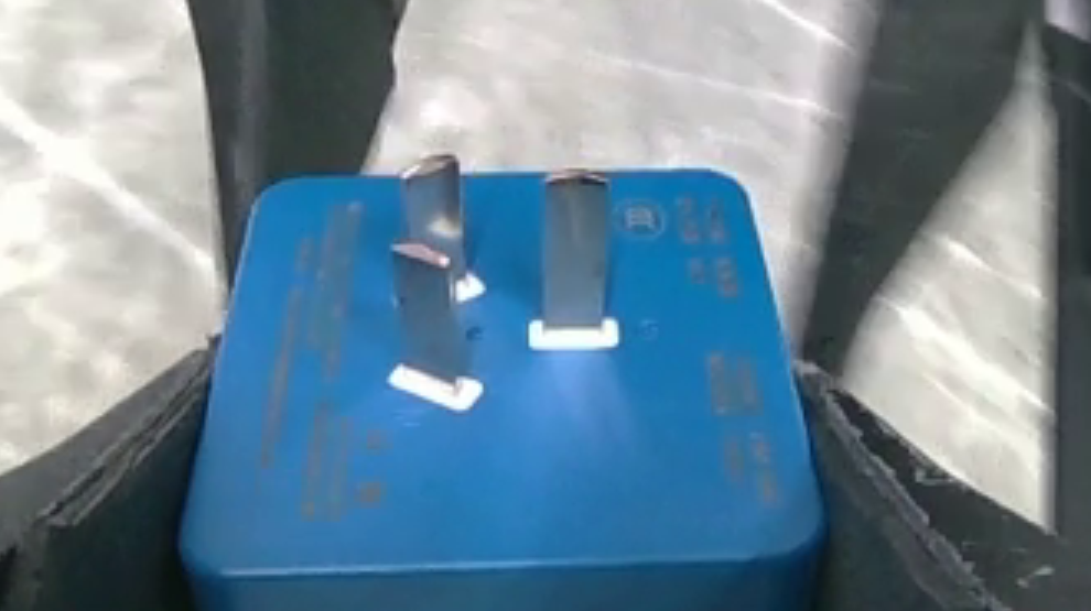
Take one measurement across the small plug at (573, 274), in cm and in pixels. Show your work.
Physical size ~ 1.8 cm
Edges: (573, 173), (573, 348)
Size in the image = 348 - 173 = 175 px
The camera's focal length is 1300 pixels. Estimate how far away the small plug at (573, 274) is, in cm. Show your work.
Depth = focal length * physical size / size in the image = 1300 * 1.8 / 175 = 13.4 cm
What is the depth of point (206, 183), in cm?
39.0
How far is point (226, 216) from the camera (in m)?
0.167
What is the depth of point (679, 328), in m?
0.133
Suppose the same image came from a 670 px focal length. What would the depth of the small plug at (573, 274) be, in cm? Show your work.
Depth = focal length * physical size / size in the image = 670 * 1.8 / 175 = 6.9 cm
